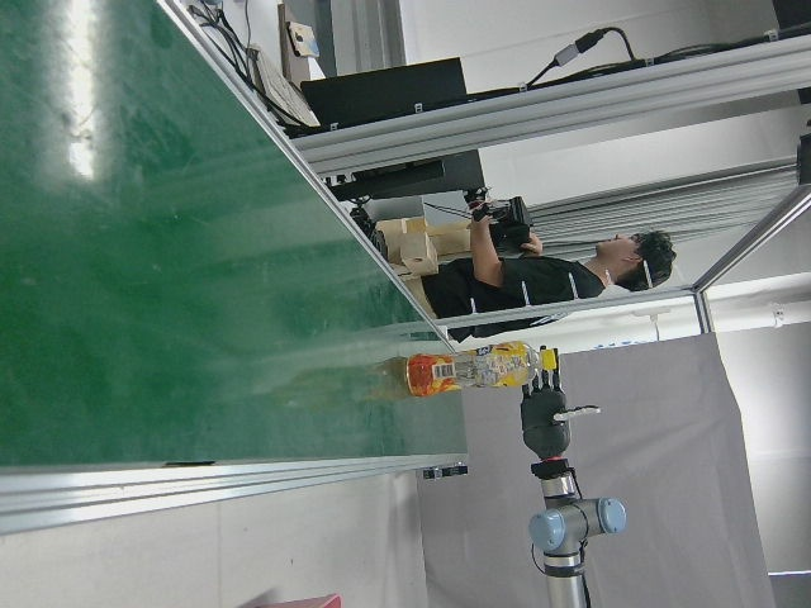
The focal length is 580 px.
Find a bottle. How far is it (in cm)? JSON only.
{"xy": [449, 373], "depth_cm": 94.8}
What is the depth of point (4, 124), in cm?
20.3
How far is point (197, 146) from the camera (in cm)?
33.5
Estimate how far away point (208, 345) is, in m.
0.316
